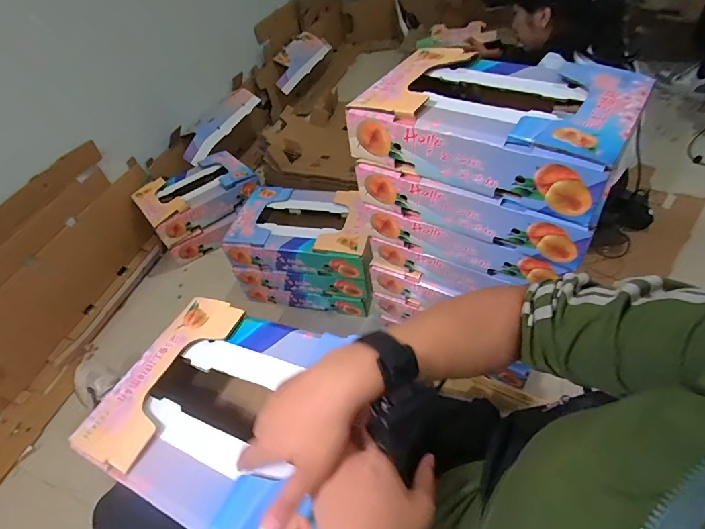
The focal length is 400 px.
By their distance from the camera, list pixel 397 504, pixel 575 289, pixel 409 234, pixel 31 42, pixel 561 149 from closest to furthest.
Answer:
1. pixel 397 504
2. pixel 575 289
3. pixel 561 149
4. pixel 409 234
5. pixel 31 42

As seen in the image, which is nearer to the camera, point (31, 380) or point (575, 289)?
point (575, 289)

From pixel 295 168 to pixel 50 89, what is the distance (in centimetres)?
83.1

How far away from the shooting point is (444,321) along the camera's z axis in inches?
14.74

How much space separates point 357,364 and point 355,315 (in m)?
0.867

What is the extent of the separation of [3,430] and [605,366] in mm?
1437

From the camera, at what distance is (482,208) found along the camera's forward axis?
2.055 feet

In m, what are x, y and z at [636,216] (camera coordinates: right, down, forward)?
(0.899, -0.152, 1.253)

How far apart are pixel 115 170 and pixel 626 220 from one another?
173.9 cm

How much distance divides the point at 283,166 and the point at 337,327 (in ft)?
2.495

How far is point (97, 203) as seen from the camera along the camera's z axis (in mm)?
1346

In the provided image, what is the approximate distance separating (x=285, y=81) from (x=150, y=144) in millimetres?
972

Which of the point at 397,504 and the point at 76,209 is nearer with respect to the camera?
the point at 397,504

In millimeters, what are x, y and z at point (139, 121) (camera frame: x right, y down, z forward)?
(-801, -536, 1489)

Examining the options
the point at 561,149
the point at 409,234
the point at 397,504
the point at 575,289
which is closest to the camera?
the point at 397,504

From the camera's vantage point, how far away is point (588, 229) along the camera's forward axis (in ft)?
1.793

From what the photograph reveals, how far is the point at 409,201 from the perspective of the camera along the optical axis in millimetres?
711

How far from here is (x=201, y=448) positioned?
450 millimetres

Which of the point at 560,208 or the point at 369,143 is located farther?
the point at 369,143

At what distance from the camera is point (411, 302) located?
3.165ft

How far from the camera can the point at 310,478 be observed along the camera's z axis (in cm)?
32.6

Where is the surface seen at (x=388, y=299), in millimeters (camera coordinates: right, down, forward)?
(91, 88, 1005)

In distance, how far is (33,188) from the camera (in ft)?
3.918
